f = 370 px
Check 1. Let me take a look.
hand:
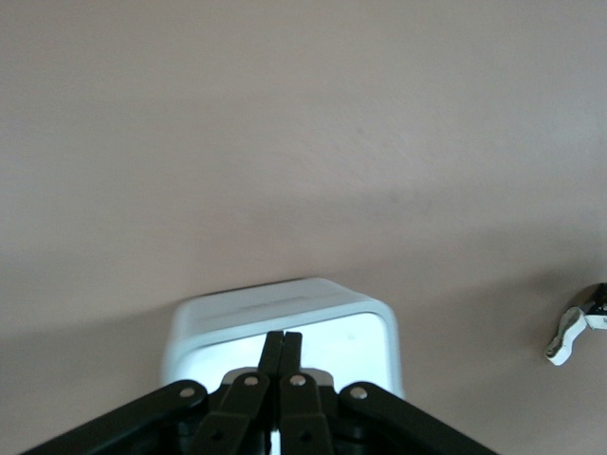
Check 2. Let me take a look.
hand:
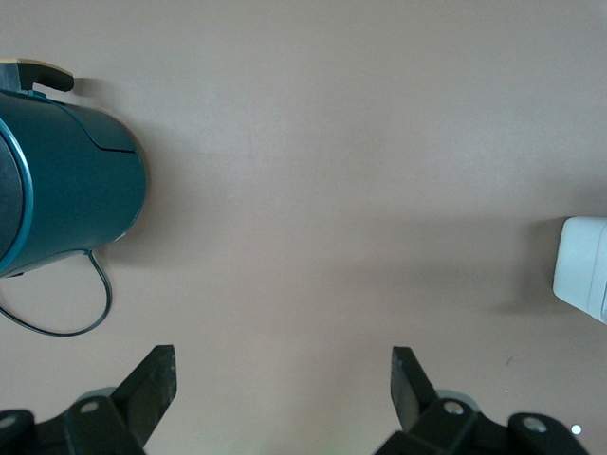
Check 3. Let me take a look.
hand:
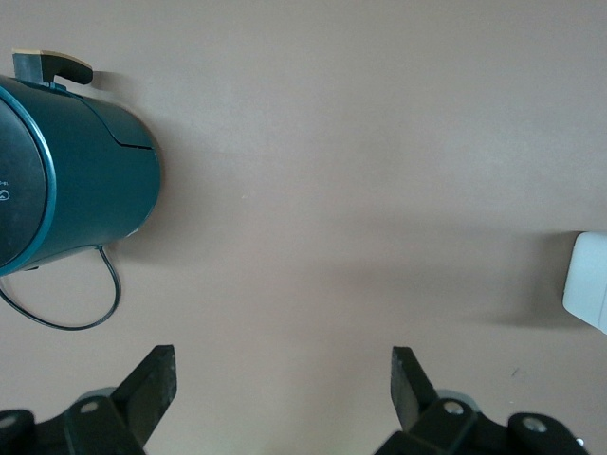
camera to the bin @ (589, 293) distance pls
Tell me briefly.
The depth is 55.4 cm.

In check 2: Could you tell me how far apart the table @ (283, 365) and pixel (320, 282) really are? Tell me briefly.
My estimate is 16.8 cm.

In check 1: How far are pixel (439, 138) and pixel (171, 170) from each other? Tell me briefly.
approx 27.1 cm

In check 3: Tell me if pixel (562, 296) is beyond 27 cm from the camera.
Yep

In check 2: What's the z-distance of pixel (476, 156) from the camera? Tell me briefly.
It's about 59.3 cm away.

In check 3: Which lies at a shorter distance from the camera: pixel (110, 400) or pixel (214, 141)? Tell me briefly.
The nearer one is pixel (110, 400).

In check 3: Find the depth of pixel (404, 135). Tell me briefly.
Roughly 58.7 cm.

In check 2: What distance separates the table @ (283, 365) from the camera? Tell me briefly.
Somewhere near 65.6 cm.

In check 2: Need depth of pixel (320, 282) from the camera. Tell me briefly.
Depth: 63.0 cm.

